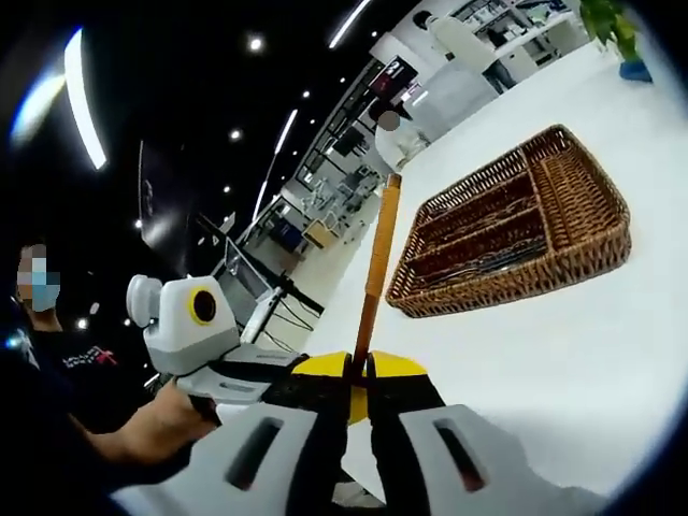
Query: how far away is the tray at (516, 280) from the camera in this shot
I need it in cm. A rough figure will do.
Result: Depth: 19 centimeters.
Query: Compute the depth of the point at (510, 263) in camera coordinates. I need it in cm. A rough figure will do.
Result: I'd say 24 centimeters.
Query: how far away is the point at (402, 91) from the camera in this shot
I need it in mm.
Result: That's 2170 millimeters.
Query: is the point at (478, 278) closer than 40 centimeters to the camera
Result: yes
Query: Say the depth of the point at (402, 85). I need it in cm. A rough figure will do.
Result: Maybe 206 centimeters.
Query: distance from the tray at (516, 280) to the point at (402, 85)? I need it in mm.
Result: Around 2728 millimeters.
